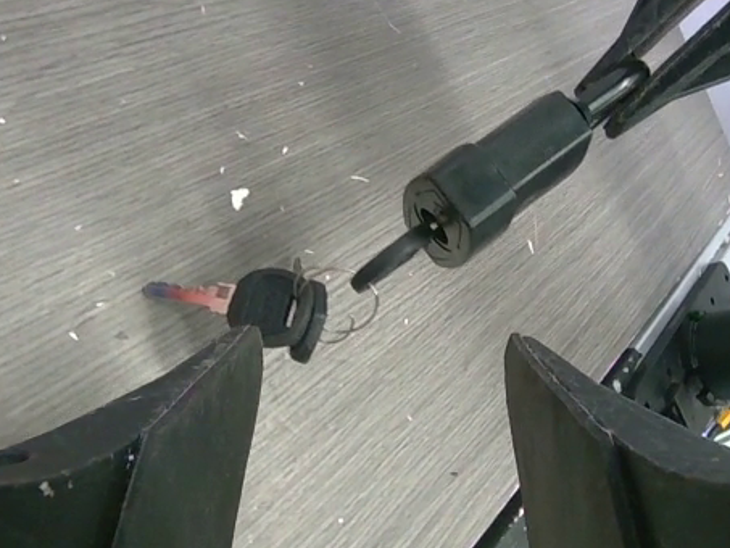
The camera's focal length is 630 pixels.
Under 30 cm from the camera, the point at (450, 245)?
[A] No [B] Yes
[B] Yes

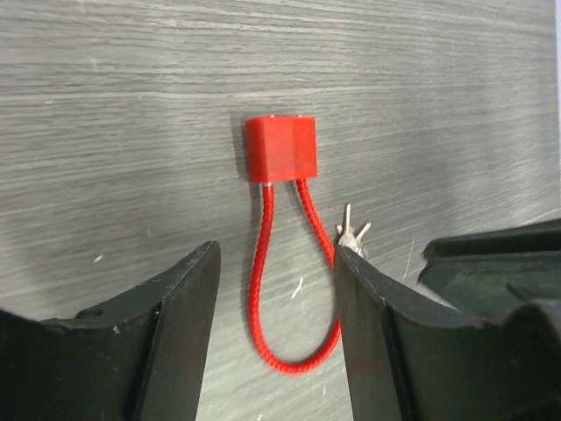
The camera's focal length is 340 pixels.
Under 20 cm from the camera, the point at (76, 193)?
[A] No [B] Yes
[B] Yes

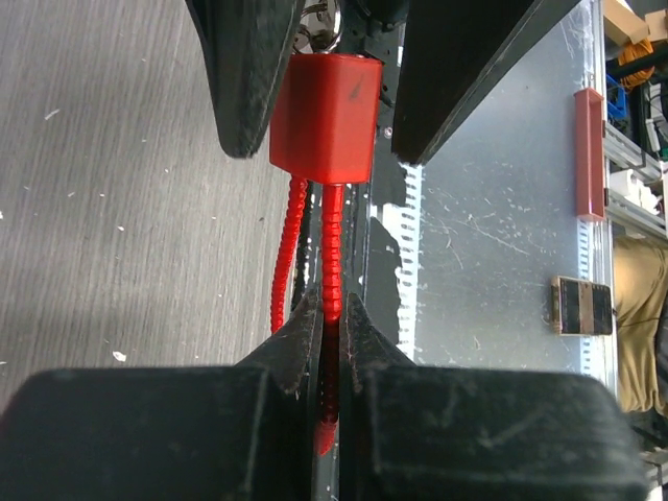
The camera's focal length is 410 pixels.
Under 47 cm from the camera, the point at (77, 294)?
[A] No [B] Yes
[B] Yes

